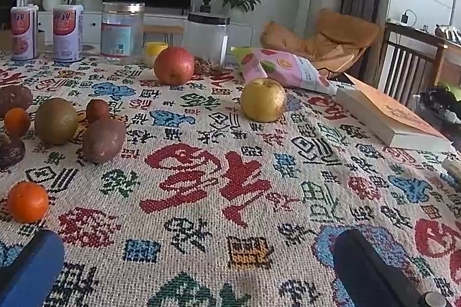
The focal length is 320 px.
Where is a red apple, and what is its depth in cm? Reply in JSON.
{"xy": [173, 66], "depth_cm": 50.7}
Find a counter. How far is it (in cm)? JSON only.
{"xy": [202, 176], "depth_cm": 29.8}
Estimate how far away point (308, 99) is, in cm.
55.5
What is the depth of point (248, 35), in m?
2.865
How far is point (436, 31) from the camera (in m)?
1.837
